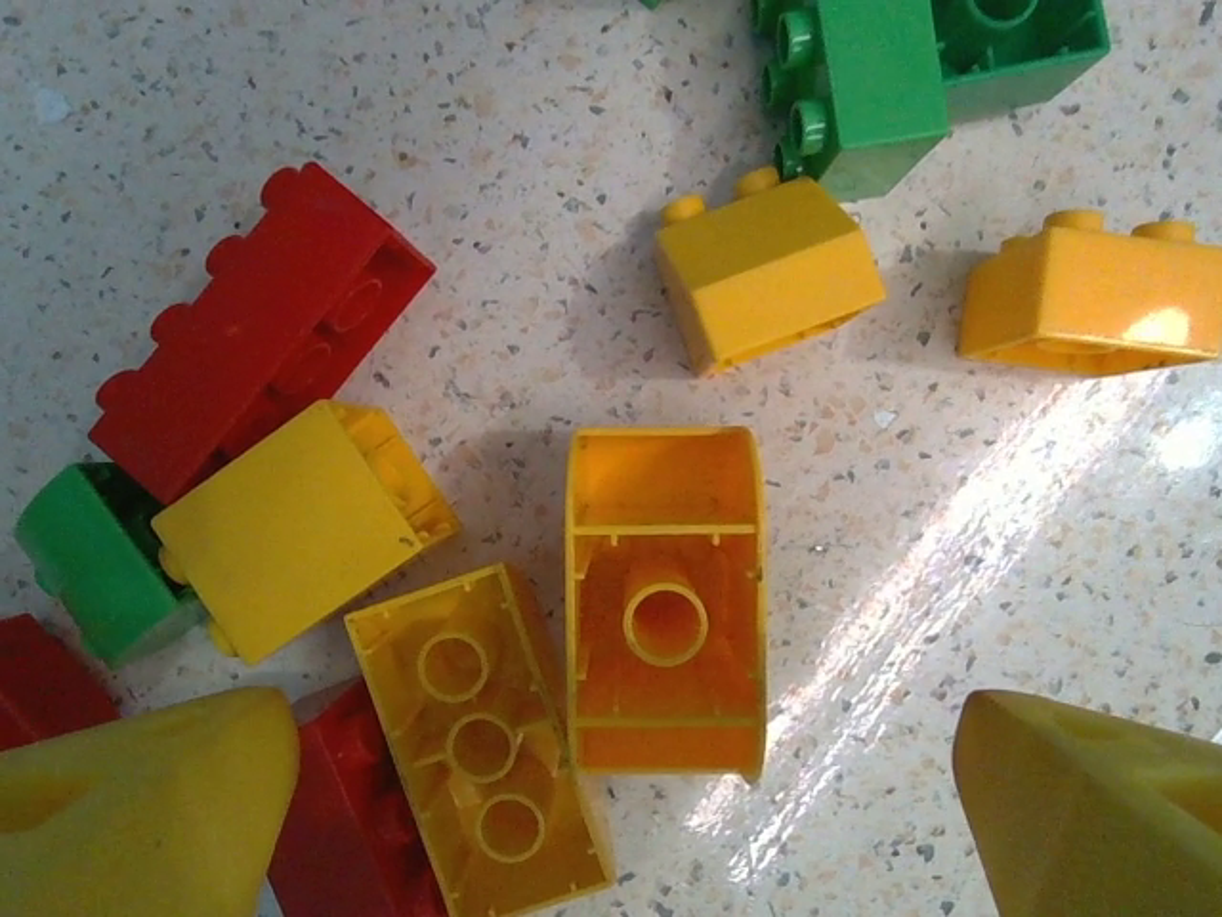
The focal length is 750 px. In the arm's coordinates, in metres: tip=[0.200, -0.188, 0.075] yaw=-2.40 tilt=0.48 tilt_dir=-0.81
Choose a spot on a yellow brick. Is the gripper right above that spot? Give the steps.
Yellow brick: pixel (665, 602)
Spot straight below the gripper: (623, 671)
Offset right in the picture ≈ 0.007 m
Offset up in the picture ≈ 0.010 m
Picture right, in the arm's axes = (cos(yaw), sin(yaw)) = (cos(-2.40), sin(-2.40)) = (-0.737, -0.675)
Picture up, in the arm's axes = (-sin(yaw), cos(yaw)) = (0.675, -0.737)
Move = offset right · picture right + offset up · picture up = 0.007 · (-0.737, -0.675) + 0.010 · (0.675, -0.737) = (0.002, -0.012) m
New position = tip + move = (0.200, -0.188) + (0.002, -0.012) = (0.202, -0.200) m
Length of the move = √(0.002² + (-0.012)²) = 0.012 m
Lined up (within 0.02 m)? 0.012 < 0.02, so yes
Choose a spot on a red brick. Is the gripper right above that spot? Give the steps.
Red brick: pixel (29, 679)
Spot straight below the gripper: (623, 671)
Offset right in the picture ≈ -0.118 m
Offset up in the picture ≈ -0.010 m
Picture right, in the arm's axes = (cos(yaw), sin(yaw)) = (cos(-2.40), sin(-2.40)) = (-0.737, -0.675)
Picture up, in the arm's axes = (-sin(yaw), cos(yaw)) = (0.675, -0.737)
Move = offset right · picture right + offset up · picture up = -0.118 · (-0.737, -0.675) + (-0.010) · (0.675, -0.737) = (0.080, 0.087) m
New position = tip + move = (0.200, -0.188) + (0.080, 0.087) = (0.280, -0.101) m
Length of the move = √(0.080² + 0.087²) = 0.118 m
Lined up (within 0.02 m)? 0.118 ≥ 0.02, so no
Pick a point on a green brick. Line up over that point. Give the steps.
Green brick: pixel (1032, 56)
Spot straight below the gripper: (623, 671)
Offset right in the picture ≈ 0.077 m
Offset up in the picture ≈ 0.110 m
Picture right, in the arm's axes = (cos(yaw), sin(yaw)) = (cos(-2.40), sin(-2.40)) = (-0.737, -0.675)
Picture up, in the arm's axes = (-sin(yaw), cos(yaw)) = (0.675, -0.737)
Move = offset right · picture right + offset up · picture up = 0.077 · (-0.737, -0.675) + 0.110 · (0.675, -0.737) = (0.018, -0.133) m
New position = tip + move = (0.200, -0.188) + (0.018, -0.133) = (0.218, -0.321) m
Length of the move = √(0.018² + (-0.133)²) = 0.134 m
Lined up before the move (within 0.02 m)? 0.134 ≥ 0.02, so no
